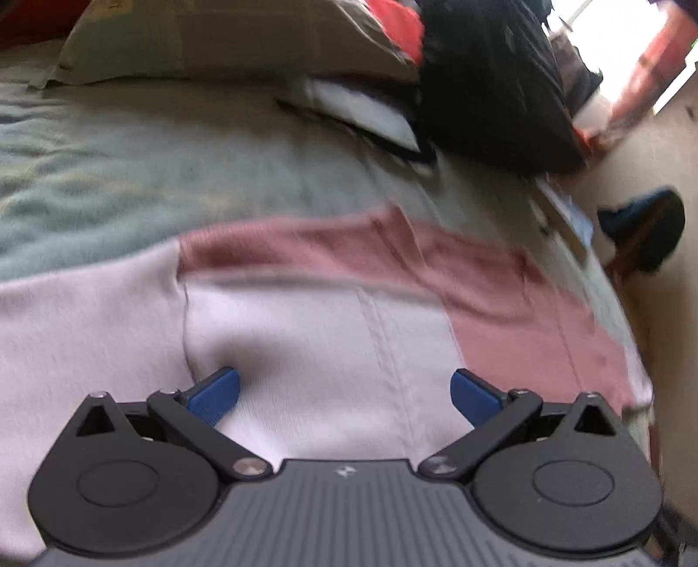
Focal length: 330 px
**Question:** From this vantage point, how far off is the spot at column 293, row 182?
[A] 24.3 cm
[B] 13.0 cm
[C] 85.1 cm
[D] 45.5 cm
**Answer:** A

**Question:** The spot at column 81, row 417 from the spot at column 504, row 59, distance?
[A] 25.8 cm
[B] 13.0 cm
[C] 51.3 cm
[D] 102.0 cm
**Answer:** C

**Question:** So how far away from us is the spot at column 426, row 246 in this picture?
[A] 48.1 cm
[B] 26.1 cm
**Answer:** B

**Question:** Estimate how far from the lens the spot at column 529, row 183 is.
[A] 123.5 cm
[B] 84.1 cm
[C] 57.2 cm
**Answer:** C

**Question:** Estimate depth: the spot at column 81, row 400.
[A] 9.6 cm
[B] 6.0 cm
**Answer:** A

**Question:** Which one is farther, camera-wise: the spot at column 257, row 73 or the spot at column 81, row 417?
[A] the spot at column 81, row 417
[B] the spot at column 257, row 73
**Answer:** B

